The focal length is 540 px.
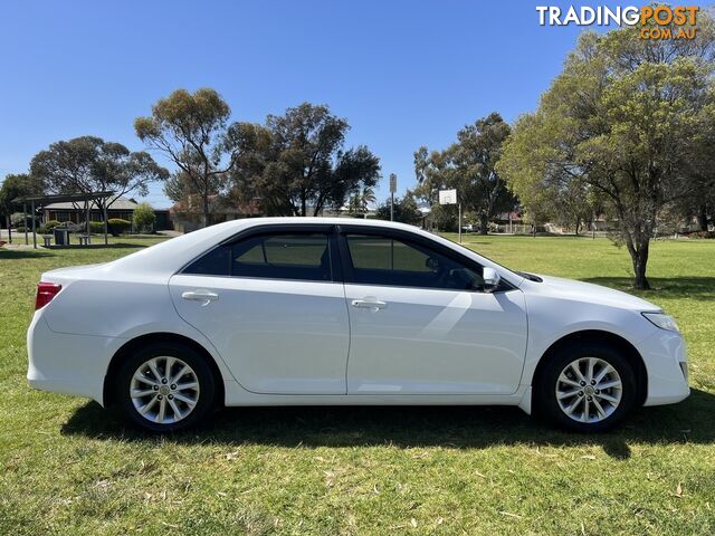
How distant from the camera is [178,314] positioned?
3.87 meters

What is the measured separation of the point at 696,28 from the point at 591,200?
440cm

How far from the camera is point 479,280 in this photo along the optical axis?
13.4ft

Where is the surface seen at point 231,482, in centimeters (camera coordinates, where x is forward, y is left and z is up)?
(336, 78, -134)

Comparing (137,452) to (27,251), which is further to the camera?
(27,251)

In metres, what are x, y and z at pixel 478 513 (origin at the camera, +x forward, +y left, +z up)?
(3.06, -0.69, -1.39)

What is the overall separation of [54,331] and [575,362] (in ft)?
12.5

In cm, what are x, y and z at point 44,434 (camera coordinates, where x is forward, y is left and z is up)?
(406, 236, -126)

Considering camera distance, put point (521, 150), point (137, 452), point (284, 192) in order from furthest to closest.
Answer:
point (284, 192), point (521, 150), point (137, 452)

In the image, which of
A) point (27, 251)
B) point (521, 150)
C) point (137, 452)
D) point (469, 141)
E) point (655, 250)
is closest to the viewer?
point (137, 452)

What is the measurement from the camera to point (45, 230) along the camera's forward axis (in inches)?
1857

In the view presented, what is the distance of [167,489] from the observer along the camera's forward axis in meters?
3.27

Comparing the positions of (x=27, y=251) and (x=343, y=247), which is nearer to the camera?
(x=343, y=247)

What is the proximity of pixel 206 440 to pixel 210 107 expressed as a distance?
4305 cm

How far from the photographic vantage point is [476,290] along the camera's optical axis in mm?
4051

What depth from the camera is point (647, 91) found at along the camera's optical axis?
11547mm

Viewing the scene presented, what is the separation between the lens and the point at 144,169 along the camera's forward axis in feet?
146

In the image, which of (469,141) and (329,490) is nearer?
(329,490)

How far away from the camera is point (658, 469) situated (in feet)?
11.6

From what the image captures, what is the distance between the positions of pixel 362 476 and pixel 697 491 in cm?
203

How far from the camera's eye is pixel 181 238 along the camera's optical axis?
13.8 feet

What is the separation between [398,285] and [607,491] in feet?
6.23

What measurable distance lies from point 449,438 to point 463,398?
325 millimetres
